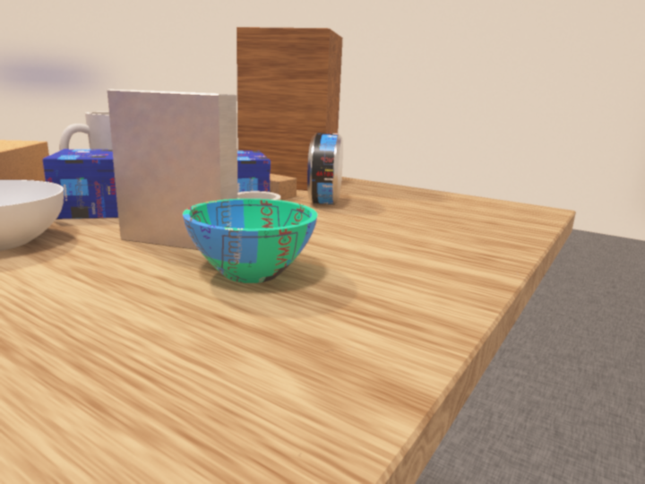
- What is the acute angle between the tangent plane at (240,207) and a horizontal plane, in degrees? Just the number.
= 77
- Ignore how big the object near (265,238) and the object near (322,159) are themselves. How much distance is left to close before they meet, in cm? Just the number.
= 16
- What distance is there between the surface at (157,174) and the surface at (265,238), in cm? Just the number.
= 14
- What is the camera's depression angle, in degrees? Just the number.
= 17
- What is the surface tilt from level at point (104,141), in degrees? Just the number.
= 88
